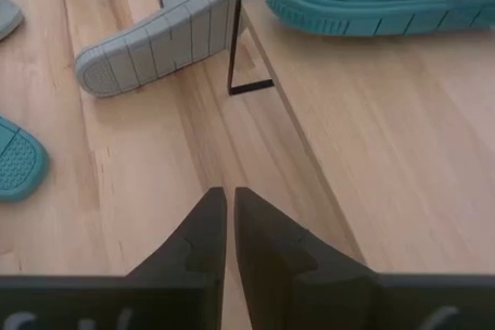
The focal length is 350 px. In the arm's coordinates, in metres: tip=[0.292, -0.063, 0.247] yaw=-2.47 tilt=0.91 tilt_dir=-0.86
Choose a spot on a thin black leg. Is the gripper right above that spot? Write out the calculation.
Thin black leg: pixel (237, 28)
Spot straight below the gripper: (227, 303)
Error right in the image ≈ 0.018 m
Error up in the image ≈ 0.237 m
Image right, in the arm's axes = (cos(yaw), sin(yaw)) = (cos(-2.47), sin(-2.47)) = (-0.783, -0.622)
Image up, in the arm's axes = (-sin(yaw), cos(yaw)) = (0.622, -0.783)
Move = error right × image right + error up × image up = 0.018 × (-0.783, -0.622) + 0.237 × (0.622, -0.783) = (0.133, -0.197) m
New position = tip + move = (0.292, -0.063) + (0.133, -0.197) = (0.425, -0.260) m
Length of the move = √(0.133² + (-0.197)²) = 0.238 m
Lined up (within 0.02 m)? 0.238 ≥ 0.02, so no
